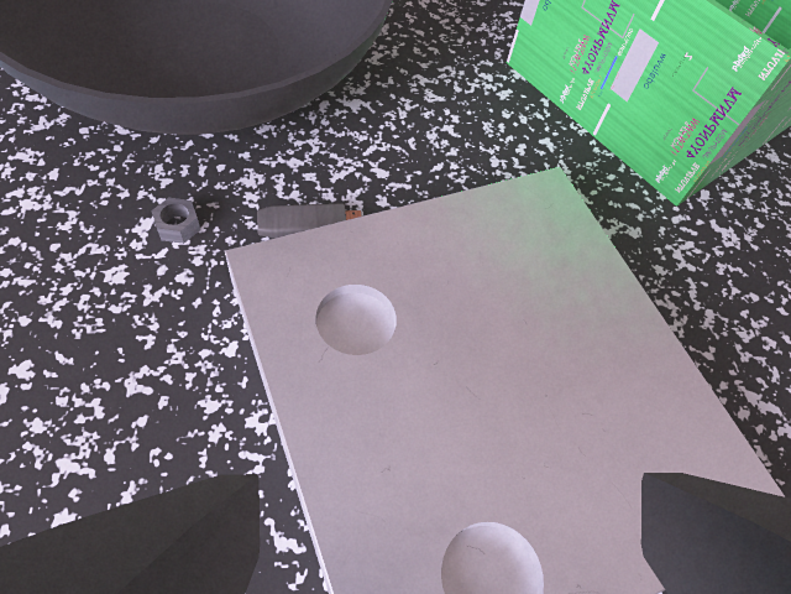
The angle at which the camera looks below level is 58 degrees.
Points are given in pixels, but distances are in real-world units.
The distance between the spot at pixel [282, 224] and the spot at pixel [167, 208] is 5cm.
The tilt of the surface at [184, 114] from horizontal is 76 degrees.
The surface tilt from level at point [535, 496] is 0 degrees.
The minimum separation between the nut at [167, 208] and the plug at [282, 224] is 2cm.
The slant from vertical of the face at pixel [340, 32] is 51 degrees.
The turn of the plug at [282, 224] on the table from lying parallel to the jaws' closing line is 7 degrees.
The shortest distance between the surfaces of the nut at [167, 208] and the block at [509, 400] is 3cm.
